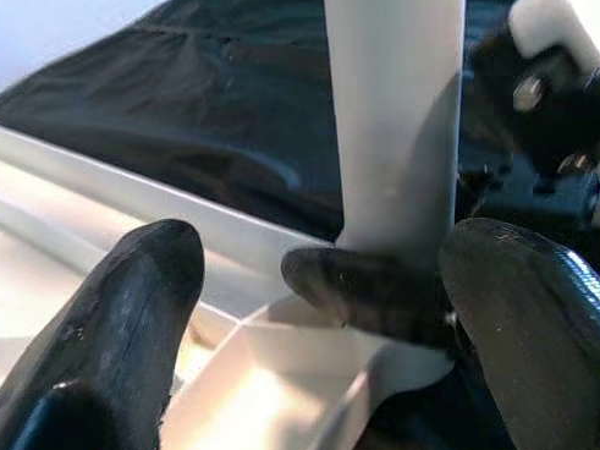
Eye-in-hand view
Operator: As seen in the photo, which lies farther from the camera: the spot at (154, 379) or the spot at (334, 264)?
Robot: The more distant is the spot at (334, 264).
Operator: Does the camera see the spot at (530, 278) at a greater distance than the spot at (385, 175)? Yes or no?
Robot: No.
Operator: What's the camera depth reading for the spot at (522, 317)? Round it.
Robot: It's about 7 cm away.
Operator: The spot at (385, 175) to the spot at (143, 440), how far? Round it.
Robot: approx 11 cm
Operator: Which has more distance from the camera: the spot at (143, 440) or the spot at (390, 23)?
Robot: I think the spot at (390, 23).
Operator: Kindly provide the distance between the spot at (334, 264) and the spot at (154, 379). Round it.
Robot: The distance is about 10 cm.
